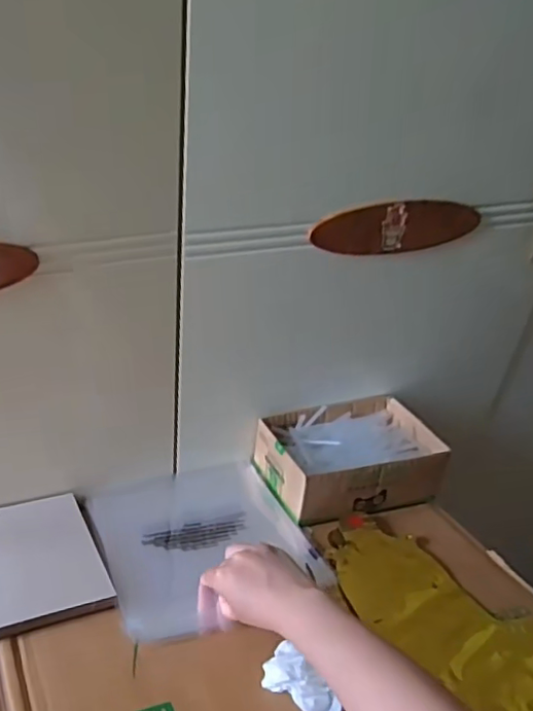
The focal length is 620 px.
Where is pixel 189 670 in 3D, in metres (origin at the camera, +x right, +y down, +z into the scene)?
(-0.067, 0.280, 0.491)

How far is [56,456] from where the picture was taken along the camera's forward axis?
2.226 feet

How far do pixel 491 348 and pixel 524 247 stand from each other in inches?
5.17

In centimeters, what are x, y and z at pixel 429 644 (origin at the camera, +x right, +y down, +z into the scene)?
(15.1, 27.4, 55.3)

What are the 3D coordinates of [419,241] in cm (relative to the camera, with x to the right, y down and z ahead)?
(15.4, -10.3, 74.8)

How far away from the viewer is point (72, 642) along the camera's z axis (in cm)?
49.7

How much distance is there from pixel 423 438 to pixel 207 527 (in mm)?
286

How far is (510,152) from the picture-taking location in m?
0.91

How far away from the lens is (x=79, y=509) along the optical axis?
64.5 cm

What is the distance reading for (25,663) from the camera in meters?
0.47

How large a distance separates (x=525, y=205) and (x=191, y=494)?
19.96 inches

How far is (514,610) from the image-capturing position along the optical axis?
621mm

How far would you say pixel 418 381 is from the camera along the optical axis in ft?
3.07

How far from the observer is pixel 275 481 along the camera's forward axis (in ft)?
2.36

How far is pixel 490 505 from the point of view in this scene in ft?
4.40

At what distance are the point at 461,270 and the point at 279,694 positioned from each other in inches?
23.71

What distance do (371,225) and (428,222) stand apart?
0.262 ft
